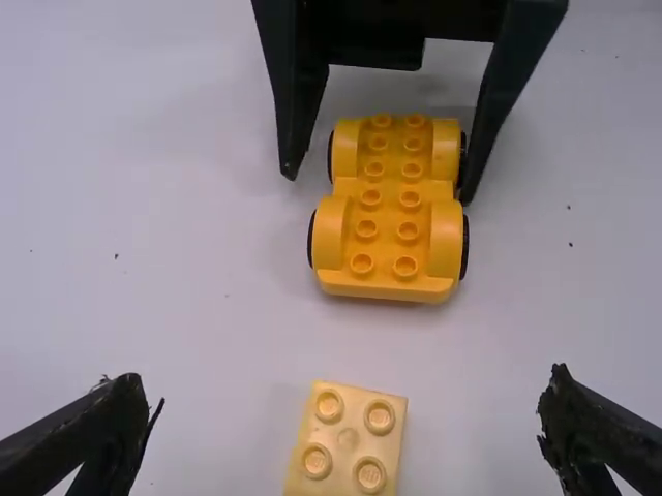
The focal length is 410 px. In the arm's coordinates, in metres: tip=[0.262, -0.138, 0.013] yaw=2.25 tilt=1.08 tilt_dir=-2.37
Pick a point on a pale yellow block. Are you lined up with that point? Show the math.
Pale yellow block: pixel (347, 439)
Going straight down, the gripper lands at: (361, 429)
Gap right in the image: about -0.005 m
Gap up in the image: about -0.003 m
Image right, in the arm's axes = (cos(yaw), sin(yaw)) = (cos(2.25), sin(2.25)) = (-0.628, 0.778)
Image up, in the arm's axes = (-sin(yaw), cos(yaw)) = (-0.778, -0.628)
Move = gap right * image right + gap up * image up = -0.005 * (-0.628, 0.778) + (-0.003) * (-0.778, -0.628) = (0.005, -0.002) m
New position = tip + move = (0.262, -0.138) + (0.005, -0.002) = (0.267, -0.140) m
Distance to move = sqrt(0.005^2 + (-0.002)^2) = 0.005 m
Lined up (within 0.02 m)? 0.005 < 0.02, so yes
